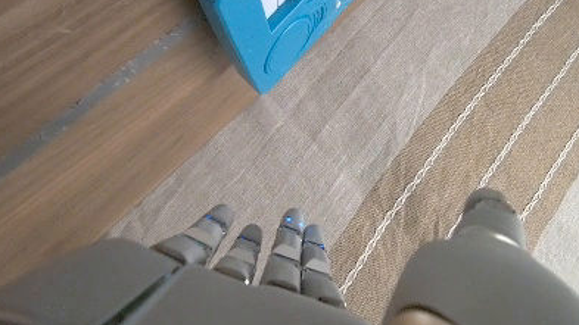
### depth from camera for the surface at x=392, y=196
approx. 55.4 centimetres

### Range to the surface at x=407, y=233?
approx. 54.3 centimetres

### Where along the depth axis is the surface at x=127, y=233, counting from the camera?
approx. 47.6 centimetres

### Tell me which of the surface at x=498, y=44 and the surface at x=342, y=231 is more distant from the lens.
the surface at x=498, y=44

### I need to know if the surface at x=327, y=206 is closer than 30 centimetres to the camera. Reply YES or NO.
NO

